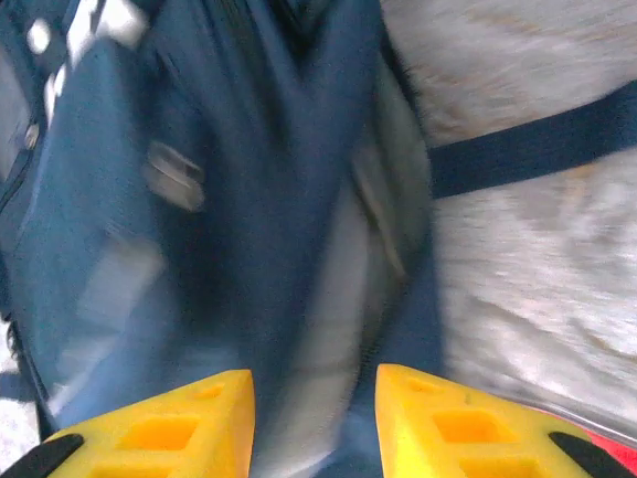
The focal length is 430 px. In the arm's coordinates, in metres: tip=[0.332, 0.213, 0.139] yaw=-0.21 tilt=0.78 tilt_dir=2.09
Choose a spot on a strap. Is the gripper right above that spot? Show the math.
Strap: pixel (558, 142)
Spot straight below the gripper: (465, 326)
Offset right in the image ≈ 0.043 m
Offset up in the image ≈ 0.077 m
Image right, in the arm's axes = (cos(yaw), sin(yaw)) = (cos(-0.21), sin(-0.21)) = (0.978, -0.208)
Image up, in the arm's axes = (-sin(yaw), cos(yaw)) = (0.208, 0.978)
Move = offset right * image right + offset up * image up = 0.043 * (0.978, -0.208) + 0.077 * (0.208, 0.978) = (0.058, 0.066) m
New position = tip + move = (0.332, 0.213) + (0.058, 0.066) = (0.390, 0.279) m
Length of the move = sqrt(0.058^2 + 0.066^2) = 0.088 m
Lined up (within 0.02 m)? 0.088 >= 0.02, so no
